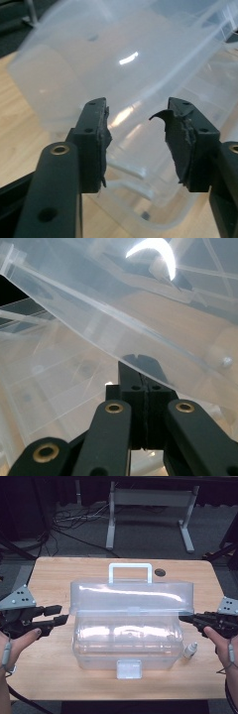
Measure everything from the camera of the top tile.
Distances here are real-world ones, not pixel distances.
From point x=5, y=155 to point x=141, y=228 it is 248 millimeters.
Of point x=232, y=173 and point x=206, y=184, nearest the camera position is point x=232, y=173.
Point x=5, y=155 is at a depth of 360 millimeters.
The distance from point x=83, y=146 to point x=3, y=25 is 2163 millimeters.
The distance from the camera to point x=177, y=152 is 94 millimeters.
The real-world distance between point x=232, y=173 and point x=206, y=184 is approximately 22 millimeters.
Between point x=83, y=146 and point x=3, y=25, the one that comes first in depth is point x=83, y=146.
